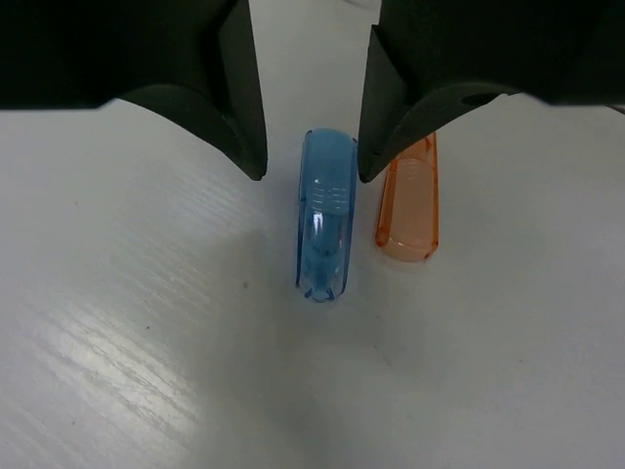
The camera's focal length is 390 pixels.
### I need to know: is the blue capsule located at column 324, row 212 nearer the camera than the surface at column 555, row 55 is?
no

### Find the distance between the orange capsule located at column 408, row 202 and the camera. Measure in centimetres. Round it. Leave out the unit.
18

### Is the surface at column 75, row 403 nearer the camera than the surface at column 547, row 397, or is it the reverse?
surface at column 75, row 403

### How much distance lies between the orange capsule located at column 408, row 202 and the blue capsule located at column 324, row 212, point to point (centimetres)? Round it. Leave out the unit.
4

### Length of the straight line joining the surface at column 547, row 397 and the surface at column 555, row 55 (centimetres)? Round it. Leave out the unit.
16

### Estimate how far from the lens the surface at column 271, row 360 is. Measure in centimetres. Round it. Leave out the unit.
14

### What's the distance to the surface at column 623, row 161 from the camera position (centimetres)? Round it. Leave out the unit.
23

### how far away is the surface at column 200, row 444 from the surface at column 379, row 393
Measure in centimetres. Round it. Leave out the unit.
7

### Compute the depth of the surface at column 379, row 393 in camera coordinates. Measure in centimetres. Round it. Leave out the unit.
14

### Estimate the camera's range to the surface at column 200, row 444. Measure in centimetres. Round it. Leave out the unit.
13

